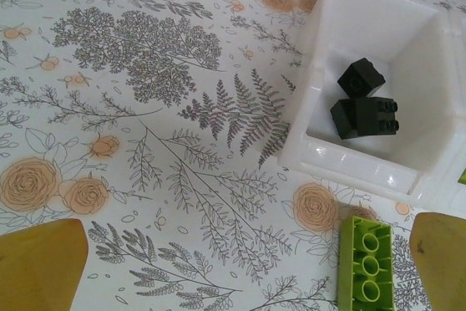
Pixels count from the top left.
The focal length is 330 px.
If fog creeps into the image from the bottom edge, which of the green brick located at [364, 264] or the black bricks is swallowed first? -> the green brick
Turning the photo 90 degrees so its left edge becomes the bottom, would the green brick located at [364, 264] be below or above the gripper? -> above
In a vertically flipped version of this photo, is the black bricks on the left or right? -> right
If you cropped rows off the top of the photo one at a time, which of the black bricks or the green brick located at [364, 264] would disappear first? -> the black bricks
